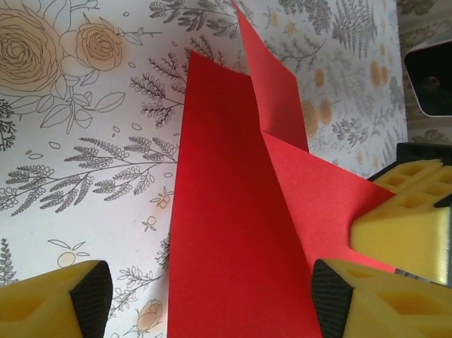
Query: what's the side-to-side gap from the fingers to the paper located at [227, 240]
Result: 1.2 cm to the right
Query: How far away does the paper located at [227, 240] sit from the point where this was shot?
a) 36.5 cm b) 19.4 cm
Result: b) 19.4 cm
